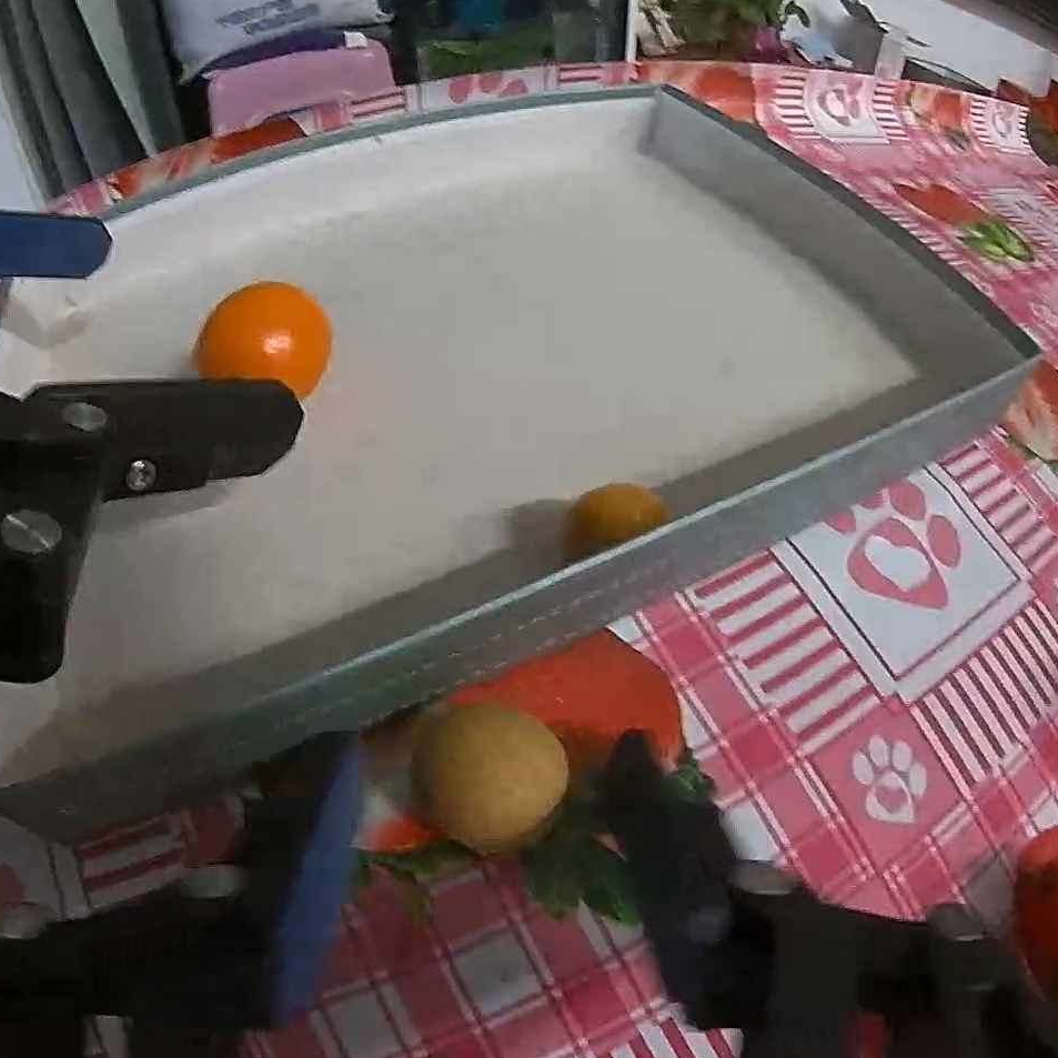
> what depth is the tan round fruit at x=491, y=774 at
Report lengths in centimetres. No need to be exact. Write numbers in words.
eleven centimetres
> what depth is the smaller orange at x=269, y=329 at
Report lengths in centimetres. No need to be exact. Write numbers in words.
fifteen centimetres
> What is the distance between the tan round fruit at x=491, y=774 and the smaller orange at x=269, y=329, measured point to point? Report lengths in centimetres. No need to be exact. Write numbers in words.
eleven centimetres
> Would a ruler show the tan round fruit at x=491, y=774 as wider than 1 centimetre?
yes
